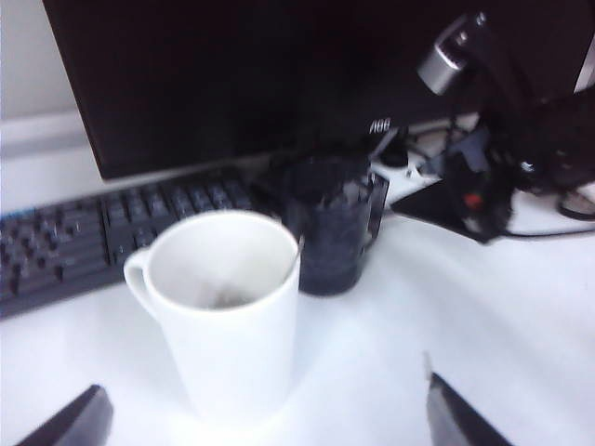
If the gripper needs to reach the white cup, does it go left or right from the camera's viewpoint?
left
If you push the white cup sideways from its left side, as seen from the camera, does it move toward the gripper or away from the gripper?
toward the gripper
